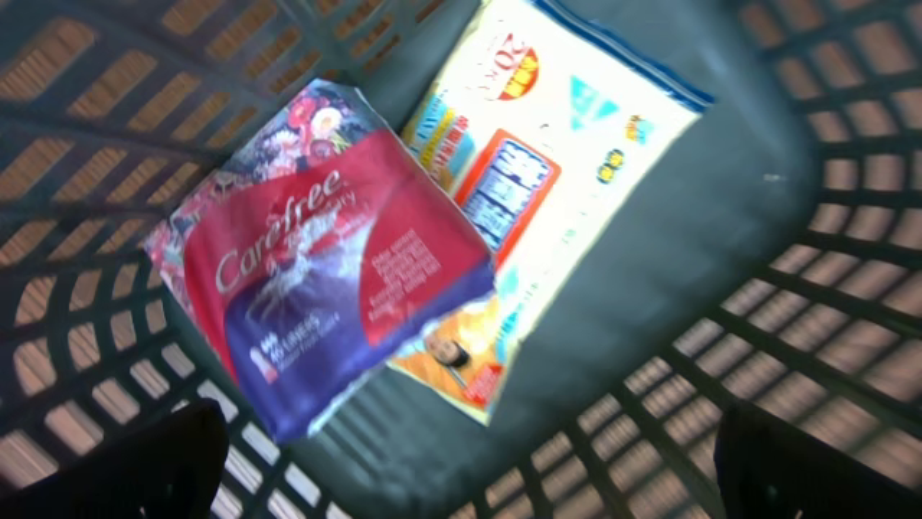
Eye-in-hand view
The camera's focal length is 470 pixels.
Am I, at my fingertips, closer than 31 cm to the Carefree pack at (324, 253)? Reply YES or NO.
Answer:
YES.
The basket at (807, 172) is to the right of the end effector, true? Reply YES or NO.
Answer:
YES.
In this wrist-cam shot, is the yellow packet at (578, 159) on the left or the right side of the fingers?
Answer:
From the hand's current position, the yellow packet at (578, 159) is to the right.
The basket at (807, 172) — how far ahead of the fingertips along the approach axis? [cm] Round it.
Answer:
For the fingertips to be even with the basket at (807, 172), the arm must advance 20 cm.
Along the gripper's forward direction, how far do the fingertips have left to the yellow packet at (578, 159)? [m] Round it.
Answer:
Only counting the approach direction, the yellow packet at (578, 159) is forward of the fingertip plane by 0.18 m.
